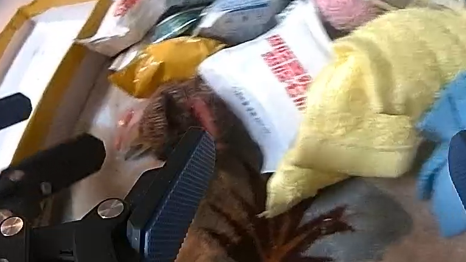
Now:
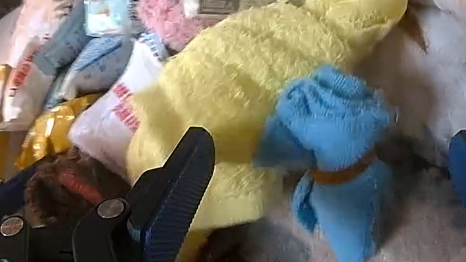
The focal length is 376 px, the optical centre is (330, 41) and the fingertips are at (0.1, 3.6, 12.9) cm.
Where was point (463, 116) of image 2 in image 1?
out of view
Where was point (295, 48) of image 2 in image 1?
[464, 46]
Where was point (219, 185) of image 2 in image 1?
[379, 138]
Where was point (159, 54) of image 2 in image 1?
[320, 21]
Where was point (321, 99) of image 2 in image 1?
out of view
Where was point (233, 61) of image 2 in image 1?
[424, 39]
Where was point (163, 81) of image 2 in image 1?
[371, 36]
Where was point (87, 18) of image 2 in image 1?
out of view
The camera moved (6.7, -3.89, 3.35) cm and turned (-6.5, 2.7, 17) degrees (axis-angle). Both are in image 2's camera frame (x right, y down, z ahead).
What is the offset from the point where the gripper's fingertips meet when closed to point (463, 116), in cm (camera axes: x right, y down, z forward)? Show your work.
In image 1: out of view, so can't triangulate
Depth by eye ≈ 16.9 cm
Right of the camera ≈ 6.3 cm
Down from the camera ≈ 3.5 cm
Offset = (right, down, depth) − fingertips = (6.3, 3.5, 16.9) − (0.1, 3.6, 12.9) = (6.2, -0.1, 4.0) cm
Would the fingertips close on that exact spot? no
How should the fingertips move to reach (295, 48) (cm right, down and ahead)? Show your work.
In image 1: (464, 46)
Lens distortion: small
Corrected for the turn = (464, 46) rotated by (6.5, -2.7, -17) degrees = (435, -33)
Shift in x = 435 − 295 = 140 px
Pixels from centre = 435 − 330 = 105 px
Depth = (focal length × move right − pixels from centre × move ahead) ÷ shift = (376 × 6.7 − 105 × 3.35) ÷ 140 = (2519.2 − 351.75) ÷ 140 = 2167.45 ÷ 140 = 15.5 cm
Right of the camera = (x − centre x) × depth ÷ focal length = (295 − 330) × 15.5 ÷ 376 = -1.4 cm
Down from the camera = (y − centre y) × depth ÷ focal length = (48 − 41) × 15.5 ÷ 376 = 0.3 cm
Offset = (right, down, depth) − fingertips = (-1.4, 0.3, 15.5) − (0.1, 3.6, 12.9) = (-1.5, -3.3, 2.6) cm
Would the fingertips close on that exact spot? no
